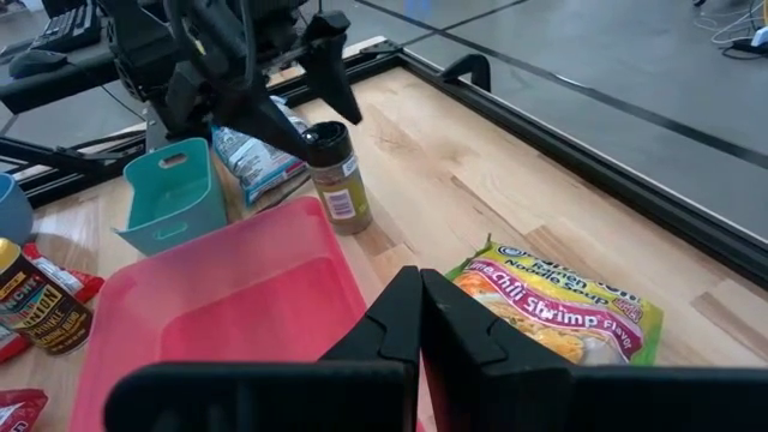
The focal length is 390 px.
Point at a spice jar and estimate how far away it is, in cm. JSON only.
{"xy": [331, 160], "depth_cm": 33.8}
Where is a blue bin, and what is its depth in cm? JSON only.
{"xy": [174, 227], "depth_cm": 38.6}
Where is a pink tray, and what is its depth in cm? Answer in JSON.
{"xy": [246, 295], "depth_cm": 36.3}
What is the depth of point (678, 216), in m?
0.318
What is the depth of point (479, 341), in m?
0.064
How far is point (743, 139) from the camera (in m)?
1.674
